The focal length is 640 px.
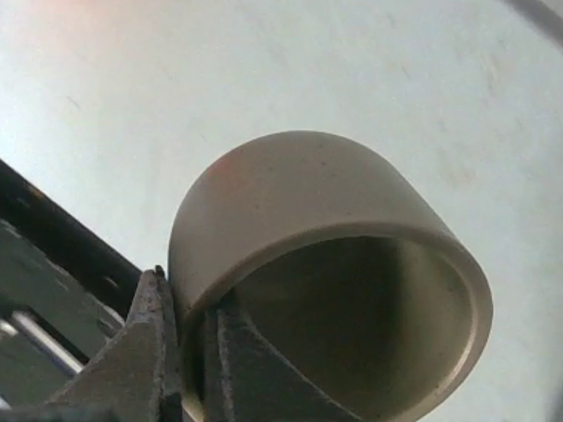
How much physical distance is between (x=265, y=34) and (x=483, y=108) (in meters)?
0.11

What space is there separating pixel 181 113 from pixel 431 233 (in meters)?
0.25

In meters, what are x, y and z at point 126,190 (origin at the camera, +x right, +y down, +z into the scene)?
(-0.092, -0.012, 0.370)

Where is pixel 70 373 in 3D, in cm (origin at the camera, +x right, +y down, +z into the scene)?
(-13.9, 10.7, 40.6)

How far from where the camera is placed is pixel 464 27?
0.959 feet

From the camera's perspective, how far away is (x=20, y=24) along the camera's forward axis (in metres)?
0.38

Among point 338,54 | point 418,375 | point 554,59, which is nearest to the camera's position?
point 418,375

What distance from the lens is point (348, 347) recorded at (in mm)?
166

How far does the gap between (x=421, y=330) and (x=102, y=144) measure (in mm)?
265

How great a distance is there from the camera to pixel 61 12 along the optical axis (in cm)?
36.6

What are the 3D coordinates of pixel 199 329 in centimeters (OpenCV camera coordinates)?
(-1.4, 2.0, 10.7)

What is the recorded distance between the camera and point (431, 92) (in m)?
0.30

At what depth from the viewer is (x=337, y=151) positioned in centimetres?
14.2

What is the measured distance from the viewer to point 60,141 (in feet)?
1.25

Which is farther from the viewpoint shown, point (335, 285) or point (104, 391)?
point (335, 285)

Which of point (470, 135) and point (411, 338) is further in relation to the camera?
point (470, 135)

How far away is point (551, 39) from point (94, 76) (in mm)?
237

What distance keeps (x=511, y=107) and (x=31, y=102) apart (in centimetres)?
27.3

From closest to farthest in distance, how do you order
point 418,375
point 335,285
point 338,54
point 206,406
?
point 206,406 < point 418,375 < point 335,285 < point 338,54

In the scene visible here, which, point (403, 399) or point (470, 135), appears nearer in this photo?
point (403, 399)

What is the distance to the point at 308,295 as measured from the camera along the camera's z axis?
17.6cm

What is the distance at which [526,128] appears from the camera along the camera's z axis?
290mm

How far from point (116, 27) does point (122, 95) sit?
3.8 centimetres
